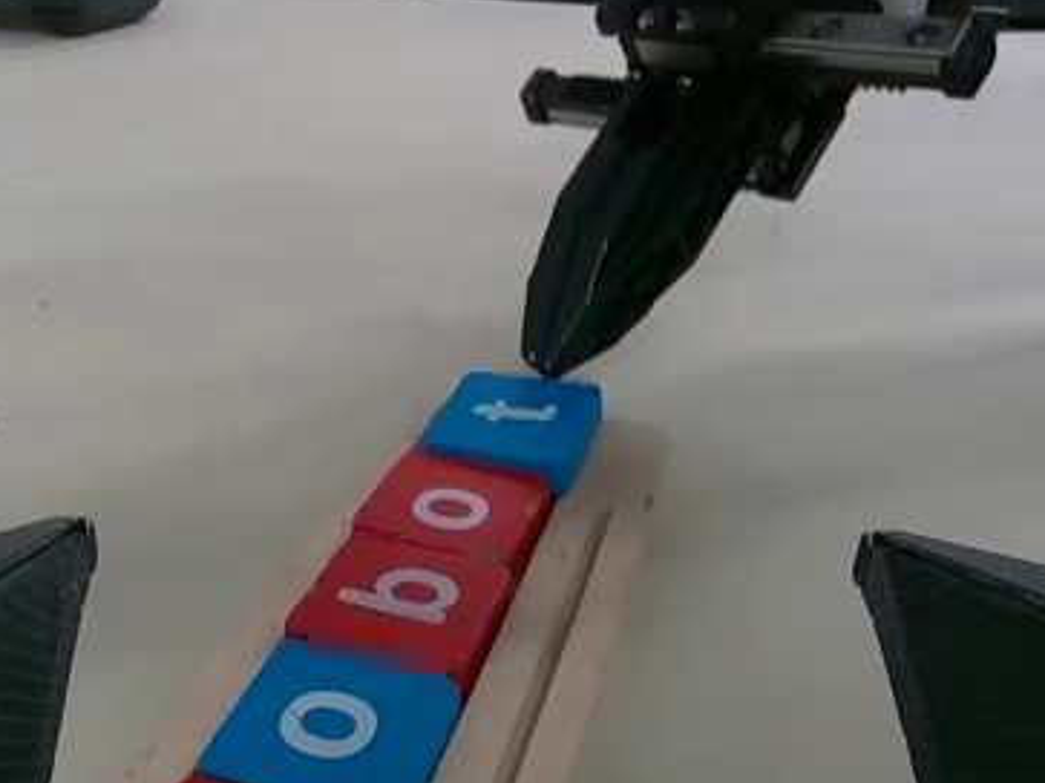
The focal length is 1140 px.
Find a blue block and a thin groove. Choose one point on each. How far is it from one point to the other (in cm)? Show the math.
Blue block: at (332, 732), depth ~ 15.7 cm
Thin groove: at (531, 706), depth ~ 17.0 cm
Offset across the image ~ 2.9 cm
Depth offset = 17.0 - 15.7 = 1.3 cm
Straight-line distance = sqrt(offset across the image**2 + depth offset**2) = sqrt(2.9**2 + 1.3**2) = 3.2 cm
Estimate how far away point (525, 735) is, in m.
0.165
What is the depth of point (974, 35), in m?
0.210
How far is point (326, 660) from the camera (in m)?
0.171
